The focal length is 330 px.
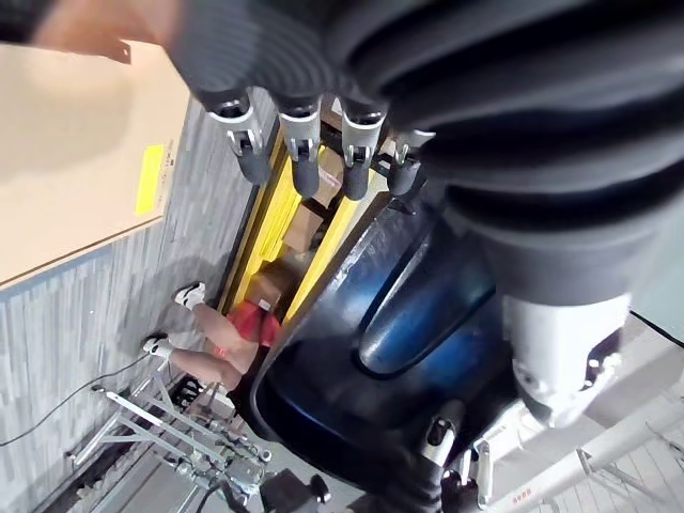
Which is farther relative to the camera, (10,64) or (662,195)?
(10,64)

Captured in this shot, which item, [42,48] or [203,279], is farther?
[203,279]

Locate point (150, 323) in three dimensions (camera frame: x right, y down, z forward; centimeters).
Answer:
(-108.7, 26.1, 183.5)

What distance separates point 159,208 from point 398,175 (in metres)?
0.464

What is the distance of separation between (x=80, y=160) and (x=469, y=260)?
39.8 cm

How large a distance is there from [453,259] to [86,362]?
182.5cm

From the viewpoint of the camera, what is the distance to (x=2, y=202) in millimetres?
298

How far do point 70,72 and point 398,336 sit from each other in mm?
370

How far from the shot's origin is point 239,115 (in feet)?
0.342

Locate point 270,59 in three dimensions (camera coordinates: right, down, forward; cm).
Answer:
(-1.5, -4.2, 6.5)

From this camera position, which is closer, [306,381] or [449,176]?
[449,176]

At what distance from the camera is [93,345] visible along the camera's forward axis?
4.900 feet

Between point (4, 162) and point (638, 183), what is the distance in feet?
1.377

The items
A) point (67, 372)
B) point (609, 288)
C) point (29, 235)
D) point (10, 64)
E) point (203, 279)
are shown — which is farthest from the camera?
point (203, 279)

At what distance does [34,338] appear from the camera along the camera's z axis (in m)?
1.157

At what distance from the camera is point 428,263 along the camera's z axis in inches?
10.03

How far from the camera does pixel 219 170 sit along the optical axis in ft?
5.330

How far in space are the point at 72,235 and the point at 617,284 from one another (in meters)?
0.499

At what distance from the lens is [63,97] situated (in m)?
0.298

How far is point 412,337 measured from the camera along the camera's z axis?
0.295 metres

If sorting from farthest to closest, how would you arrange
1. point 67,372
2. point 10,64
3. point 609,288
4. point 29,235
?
point 67,372 > point 29,235 > point 10,64 > point 609,288

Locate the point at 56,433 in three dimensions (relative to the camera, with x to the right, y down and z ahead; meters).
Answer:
(-1.412, 0.762, 1.605)

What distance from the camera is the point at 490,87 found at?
55mm
